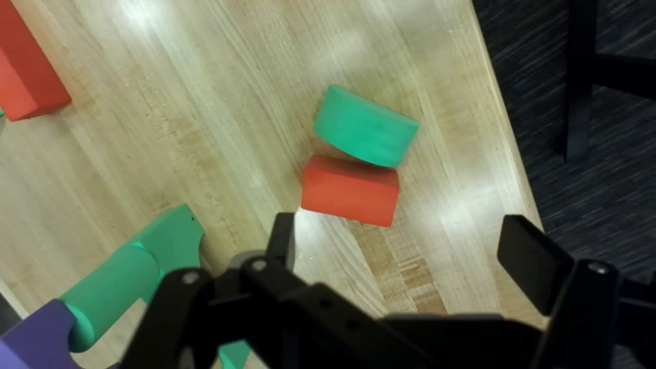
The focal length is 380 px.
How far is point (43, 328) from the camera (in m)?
0.217
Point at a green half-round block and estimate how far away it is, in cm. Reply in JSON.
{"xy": [361, 127], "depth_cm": 28.0}
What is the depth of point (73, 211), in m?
0.398
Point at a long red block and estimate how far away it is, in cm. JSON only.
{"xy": [349, 188], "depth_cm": 30.0}
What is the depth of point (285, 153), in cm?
33.8
